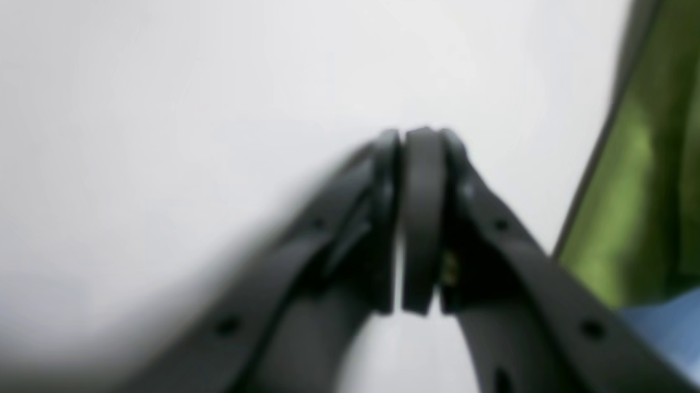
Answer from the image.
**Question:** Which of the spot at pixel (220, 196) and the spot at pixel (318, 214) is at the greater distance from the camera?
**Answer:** The spot at pixel (220, 196).

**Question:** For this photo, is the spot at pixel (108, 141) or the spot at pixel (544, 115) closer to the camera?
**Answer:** The spot at pixel (108, 141).

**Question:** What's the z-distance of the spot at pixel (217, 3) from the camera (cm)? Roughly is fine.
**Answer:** 10cm.

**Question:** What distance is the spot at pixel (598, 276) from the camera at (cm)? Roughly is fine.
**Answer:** 16cm.

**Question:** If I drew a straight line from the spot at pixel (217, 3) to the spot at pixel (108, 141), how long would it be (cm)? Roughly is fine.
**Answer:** 4cm.

